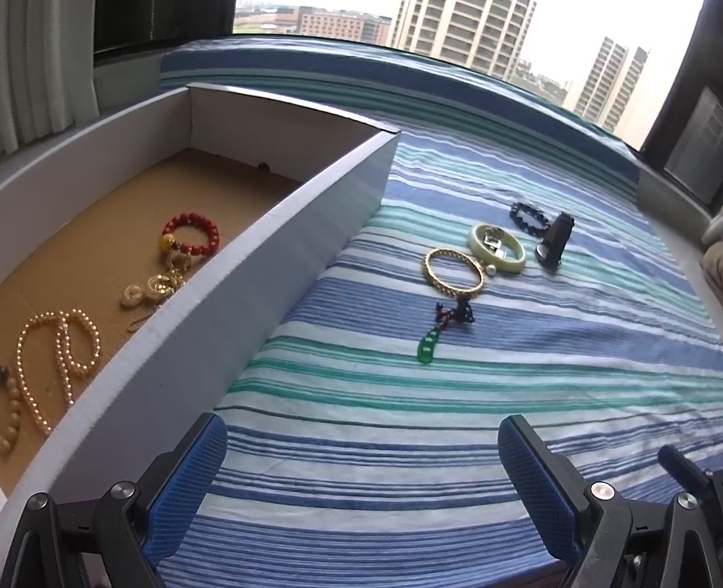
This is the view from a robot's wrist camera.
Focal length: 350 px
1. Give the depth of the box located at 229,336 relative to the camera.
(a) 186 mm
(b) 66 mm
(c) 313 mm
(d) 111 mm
a
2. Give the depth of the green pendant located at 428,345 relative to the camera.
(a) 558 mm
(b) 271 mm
b
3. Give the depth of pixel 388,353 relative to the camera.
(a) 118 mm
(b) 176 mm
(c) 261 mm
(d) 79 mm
c
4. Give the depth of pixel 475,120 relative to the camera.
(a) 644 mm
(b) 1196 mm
a
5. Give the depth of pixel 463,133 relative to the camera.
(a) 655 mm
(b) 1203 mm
a
